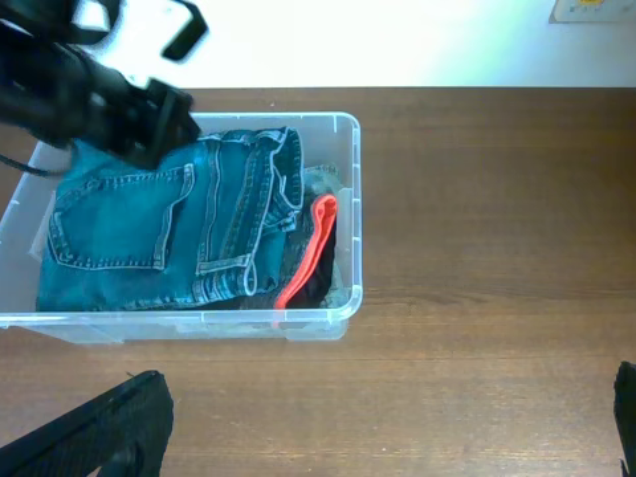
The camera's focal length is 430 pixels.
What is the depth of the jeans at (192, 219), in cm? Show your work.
True size ≈ 28.3 cm
Opposite edges: (49, 224), (297, 216)
Size in pixels = √((297 − 49)² + (224 − 216)²) = 248 px
Depth = focal length × true size ÷ size in pixels = 430 × 28.3 ÷ 248 = 49.1 cm
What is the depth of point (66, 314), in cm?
41.0
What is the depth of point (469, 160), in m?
0.703
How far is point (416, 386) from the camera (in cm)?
51.6
